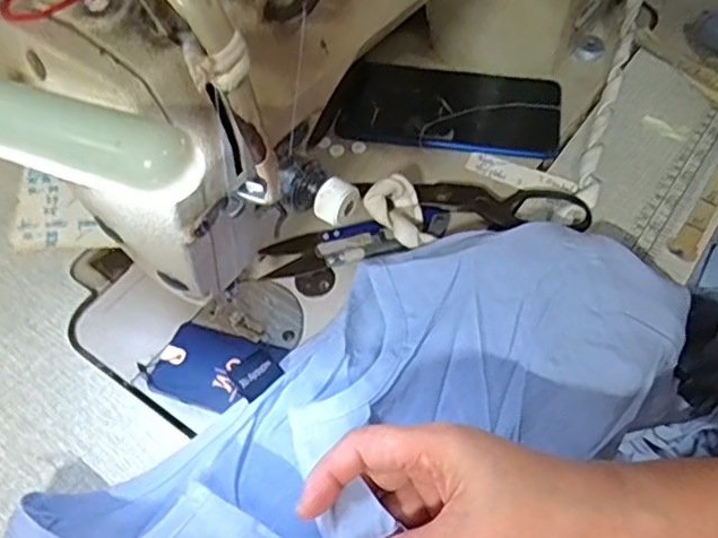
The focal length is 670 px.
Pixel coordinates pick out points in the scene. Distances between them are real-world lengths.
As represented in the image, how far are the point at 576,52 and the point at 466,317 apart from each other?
0.850 ft

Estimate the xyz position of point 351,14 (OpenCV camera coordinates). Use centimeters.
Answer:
(-0.3, -10.1, 26.6)

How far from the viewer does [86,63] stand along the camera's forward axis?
21.1cm

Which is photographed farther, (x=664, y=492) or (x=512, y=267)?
(x=512, y=267)

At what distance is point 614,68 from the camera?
1.618ft

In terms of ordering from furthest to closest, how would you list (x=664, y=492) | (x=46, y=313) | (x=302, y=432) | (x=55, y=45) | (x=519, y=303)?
1. (x=46, y=313)
2. (x=519, y=303)
3. (x=302, y=432)
4. (x=664, y=492)
5. (x=55, y=45)

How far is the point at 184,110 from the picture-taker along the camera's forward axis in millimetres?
223

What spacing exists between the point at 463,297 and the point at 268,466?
0.461 feet

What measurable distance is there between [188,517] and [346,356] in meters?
0.117

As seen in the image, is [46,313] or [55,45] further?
[46,313]

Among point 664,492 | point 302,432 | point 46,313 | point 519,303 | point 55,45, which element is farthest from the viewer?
point 46,313

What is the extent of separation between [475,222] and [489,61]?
0.138 meters

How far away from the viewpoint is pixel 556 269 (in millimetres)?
376

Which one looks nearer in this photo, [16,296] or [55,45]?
[55,45]

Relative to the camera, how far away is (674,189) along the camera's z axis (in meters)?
0.433

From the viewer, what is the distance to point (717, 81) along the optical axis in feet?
1.569

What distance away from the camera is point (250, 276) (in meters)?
0.421

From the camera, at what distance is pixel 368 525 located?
29.3cm

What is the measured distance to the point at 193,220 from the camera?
257 millimetres

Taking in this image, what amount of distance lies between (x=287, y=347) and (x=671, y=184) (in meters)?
0.273

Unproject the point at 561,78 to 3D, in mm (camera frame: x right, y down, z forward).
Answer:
(151, -143, 493)

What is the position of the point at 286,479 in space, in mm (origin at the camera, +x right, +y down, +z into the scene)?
(-37, 109, 347)

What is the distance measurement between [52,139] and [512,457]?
0.207 meters
